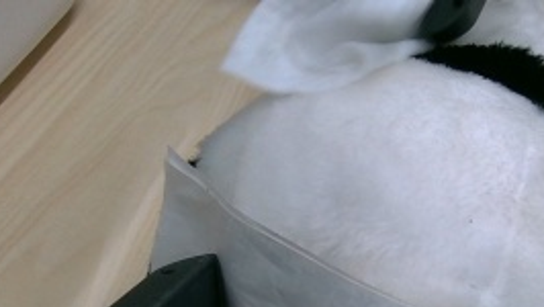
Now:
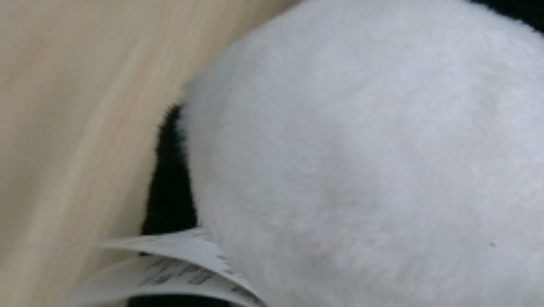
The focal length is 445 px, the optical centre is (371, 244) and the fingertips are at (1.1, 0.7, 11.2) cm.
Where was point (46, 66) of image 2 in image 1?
[118, 157]
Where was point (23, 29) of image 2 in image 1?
[106, 133]
